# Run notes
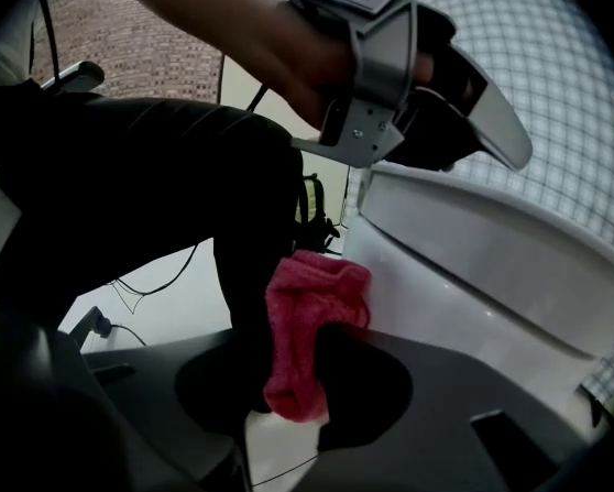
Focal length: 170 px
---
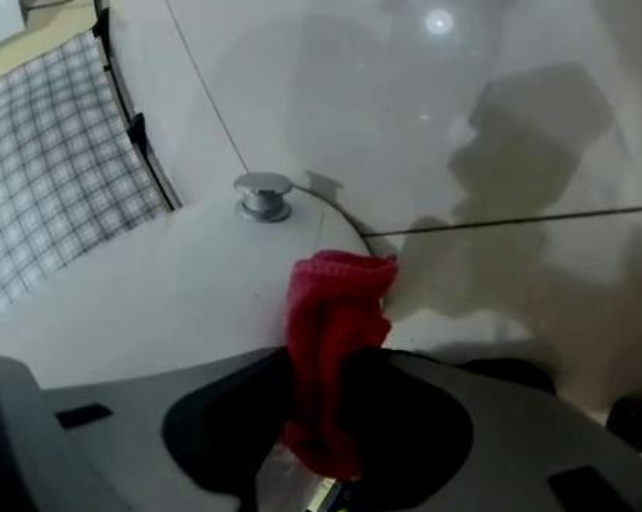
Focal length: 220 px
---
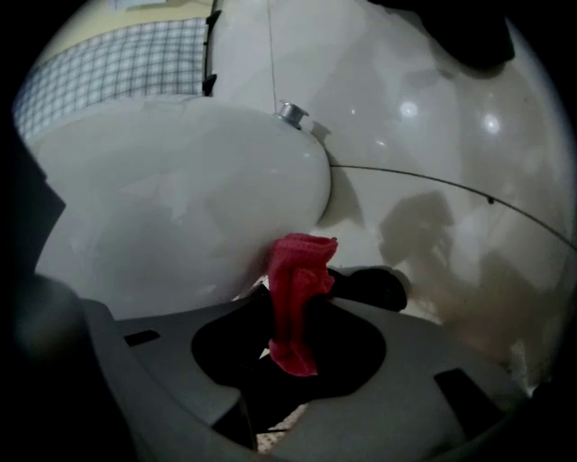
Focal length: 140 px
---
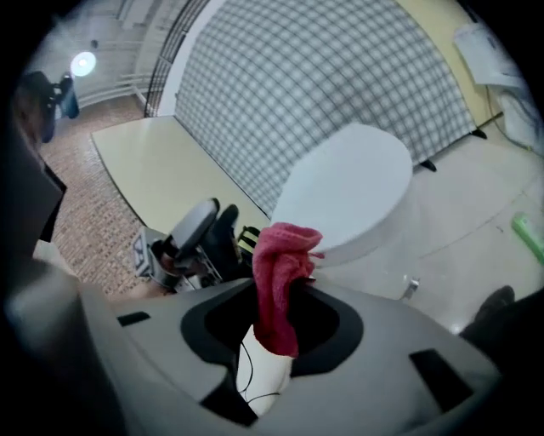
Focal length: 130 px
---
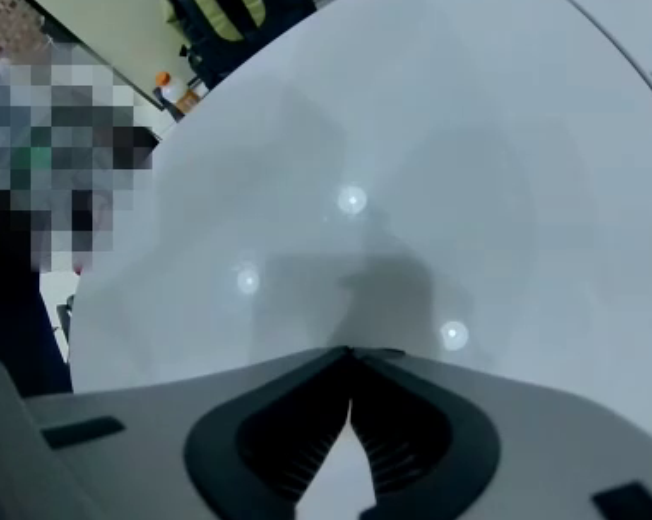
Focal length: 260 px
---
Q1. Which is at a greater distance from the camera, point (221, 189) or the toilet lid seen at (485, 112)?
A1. point (221, 189)

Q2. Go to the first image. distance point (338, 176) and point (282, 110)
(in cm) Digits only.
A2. 53

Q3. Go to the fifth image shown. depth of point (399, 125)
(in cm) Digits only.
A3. 11

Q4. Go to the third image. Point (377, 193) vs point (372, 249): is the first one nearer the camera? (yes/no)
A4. Yes

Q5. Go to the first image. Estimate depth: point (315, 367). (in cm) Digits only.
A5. 9

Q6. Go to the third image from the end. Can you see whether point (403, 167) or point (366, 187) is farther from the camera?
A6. point (366, 187)

